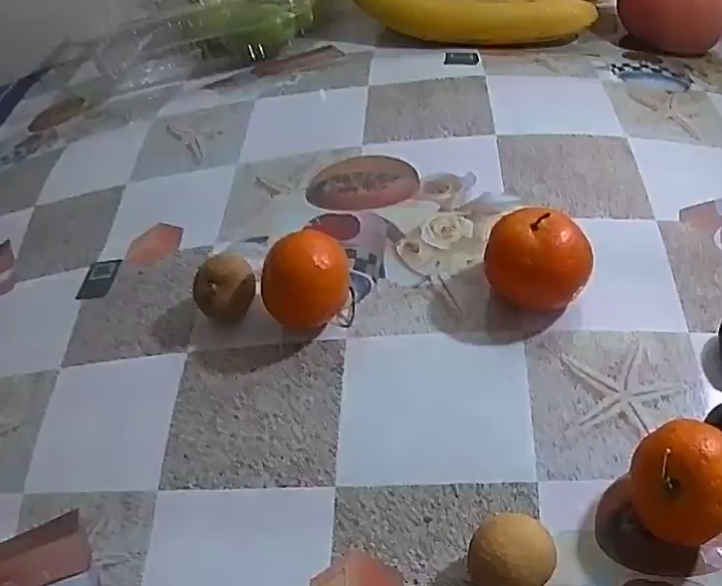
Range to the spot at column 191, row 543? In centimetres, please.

19.1 centimetres

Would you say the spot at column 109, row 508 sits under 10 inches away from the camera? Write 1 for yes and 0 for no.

1

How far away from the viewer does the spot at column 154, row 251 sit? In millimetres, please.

294 millimetres

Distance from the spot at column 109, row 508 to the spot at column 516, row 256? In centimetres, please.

17.4 centimetres

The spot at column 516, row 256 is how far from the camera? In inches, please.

8.4 inches

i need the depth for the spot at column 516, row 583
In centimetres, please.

15.0 centimetres

